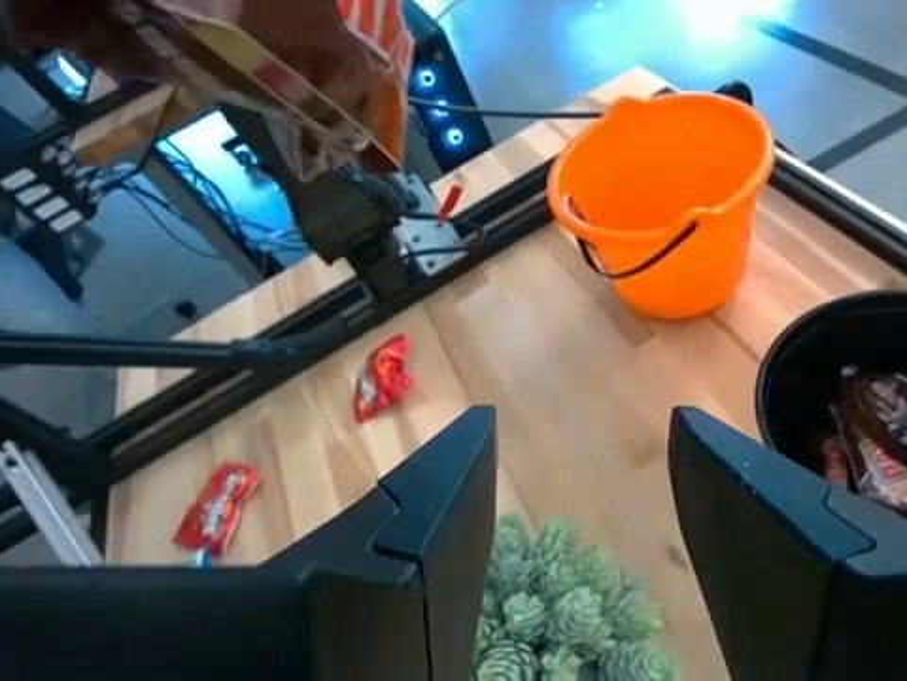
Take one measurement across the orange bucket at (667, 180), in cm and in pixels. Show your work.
True size ~ 15.9 cm
Edges: (550, 170), (753, 223)
Apparent size = sqrt((753 - 550)**2 + (223 - 170)**2) = 210 px
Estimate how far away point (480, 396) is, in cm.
54.7
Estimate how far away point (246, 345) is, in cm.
60.7
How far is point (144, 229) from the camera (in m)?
1.932
